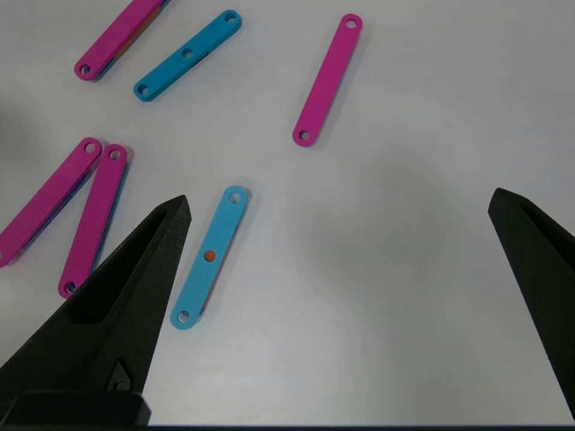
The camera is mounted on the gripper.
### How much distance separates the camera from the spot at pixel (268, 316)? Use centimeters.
About 30.9 cm.

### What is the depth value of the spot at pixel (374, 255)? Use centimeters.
Somewhere near 31.3 cm.

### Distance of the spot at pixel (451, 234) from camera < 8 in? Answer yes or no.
no

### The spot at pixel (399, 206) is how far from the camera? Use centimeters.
32.0 cm, roughly.

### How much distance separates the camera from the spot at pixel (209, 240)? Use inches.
The camera is 12.4 in from the spot at pixel (209, 240).

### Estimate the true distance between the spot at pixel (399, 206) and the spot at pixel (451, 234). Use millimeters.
Around 48 mm, point to point.

